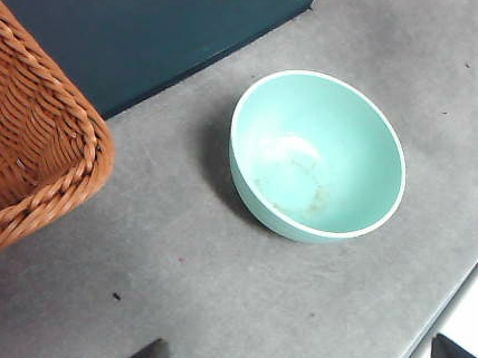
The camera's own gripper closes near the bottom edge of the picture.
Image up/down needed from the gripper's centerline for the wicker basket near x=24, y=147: Up.
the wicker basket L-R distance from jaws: Left 160 millimeters.
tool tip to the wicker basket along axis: 184 millimeters.
